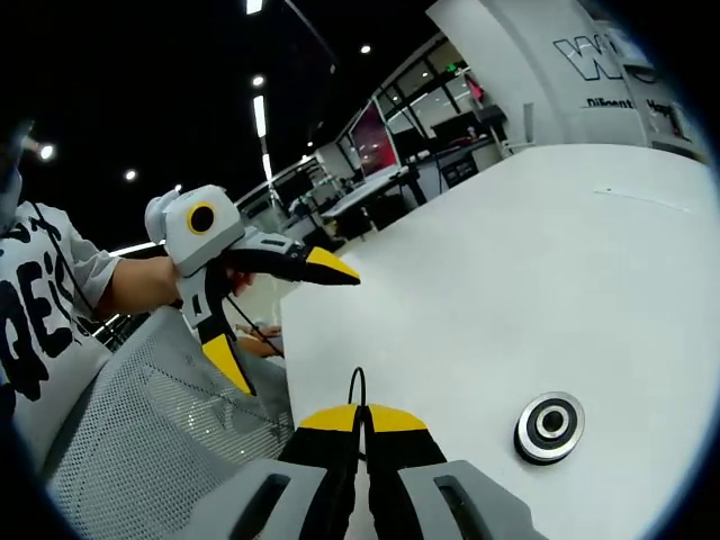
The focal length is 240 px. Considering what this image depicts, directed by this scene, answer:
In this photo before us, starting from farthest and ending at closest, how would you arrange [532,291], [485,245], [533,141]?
[533,141] → [485,245] → [532,291]

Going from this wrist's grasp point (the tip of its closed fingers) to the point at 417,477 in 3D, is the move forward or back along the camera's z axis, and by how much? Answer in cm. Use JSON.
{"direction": "back", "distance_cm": 7.9}

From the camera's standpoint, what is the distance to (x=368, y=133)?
671 millimetres

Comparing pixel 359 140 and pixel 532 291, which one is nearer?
pixel 532 291

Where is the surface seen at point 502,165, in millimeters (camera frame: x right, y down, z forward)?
(487, -418, 653)

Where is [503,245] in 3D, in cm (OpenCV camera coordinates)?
(18.9, -5.3, 27.8)

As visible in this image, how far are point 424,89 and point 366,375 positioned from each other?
14.240 feet

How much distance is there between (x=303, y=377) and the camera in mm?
262

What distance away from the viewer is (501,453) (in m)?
0.097

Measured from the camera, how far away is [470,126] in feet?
6.578

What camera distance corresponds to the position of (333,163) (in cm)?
483.9

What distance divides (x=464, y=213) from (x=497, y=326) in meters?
0.331

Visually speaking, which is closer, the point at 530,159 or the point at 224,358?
the point at 224,358

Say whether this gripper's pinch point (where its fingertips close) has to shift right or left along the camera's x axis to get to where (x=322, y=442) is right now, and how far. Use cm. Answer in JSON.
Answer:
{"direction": "left", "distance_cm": 1.8}

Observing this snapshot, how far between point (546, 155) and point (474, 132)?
1955 millimetres

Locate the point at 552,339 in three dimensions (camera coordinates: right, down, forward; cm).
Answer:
(14.8, 4.2, 13.8)

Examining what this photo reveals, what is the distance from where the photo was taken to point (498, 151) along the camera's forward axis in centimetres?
186.2

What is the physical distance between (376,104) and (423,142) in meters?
2.155

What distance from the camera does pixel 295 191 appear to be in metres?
3.471

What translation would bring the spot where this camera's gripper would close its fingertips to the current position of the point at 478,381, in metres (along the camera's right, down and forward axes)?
(0.082, 0.010, 0.026)

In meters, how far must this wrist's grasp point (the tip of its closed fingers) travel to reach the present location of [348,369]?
0.117

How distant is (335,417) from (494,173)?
78.3cm

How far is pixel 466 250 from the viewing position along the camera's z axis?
0.318 m

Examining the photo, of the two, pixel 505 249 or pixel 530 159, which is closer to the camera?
pixel 505 249

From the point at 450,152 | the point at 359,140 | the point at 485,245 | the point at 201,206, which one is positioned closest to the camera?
the point at 201,206

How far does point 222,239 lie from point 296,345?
0.658 feet

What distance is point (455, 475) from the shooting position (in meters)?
0.045
